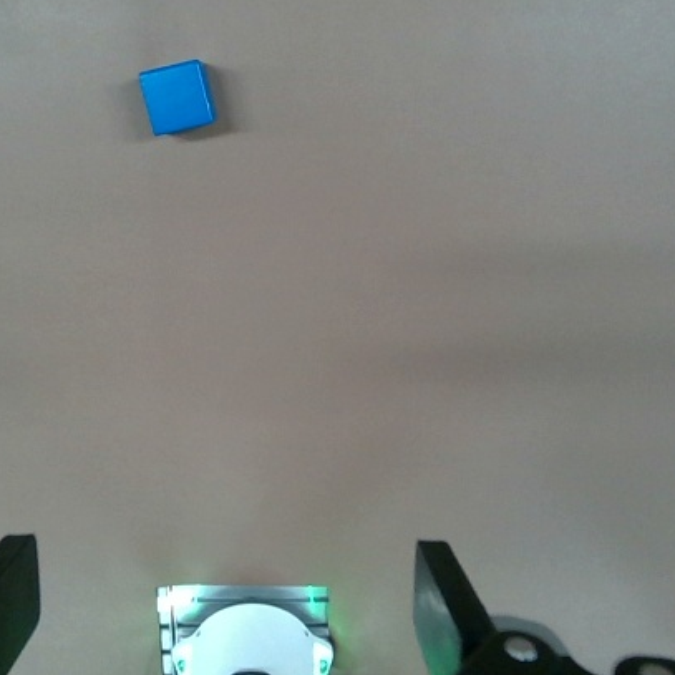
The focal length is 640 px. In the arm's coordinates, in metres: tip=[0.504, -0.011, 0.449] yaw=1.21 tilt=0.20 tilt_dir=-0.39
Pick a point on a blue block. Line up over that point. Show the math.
Blue block: pixel (178, 95)
Going straight down, the gripper lands at: (260, 233)
Error right in the picture ≈ -0.063 m
Error up in the picture ≈ 0.122 m
Picture right, in the arm's axes = (cos(yaw), sin(yaw)) = (cos(1.21), sin(1.21)) = (0.353, 0.936)
Picture up, in the arm's axes = (-sin(yaw), cos(yaw)) = (-0.936, 0.353)
Move = error right * picture right + error up * picture up = -0.063 * (0.353, 0.936) + 0.122 * (-0.936, 0.353) = (-0.136, -0.016) m
New position = tip + move = (0.504, -0.011) + (-0.136, -0.016) = (0.368, -0.027) m
Distance to move = sqrt((-0.136)^2 + (-0.016)^2) = 0.137 m
Already lined up (within 0.02 m)? 0.137 >= 0.02, so no
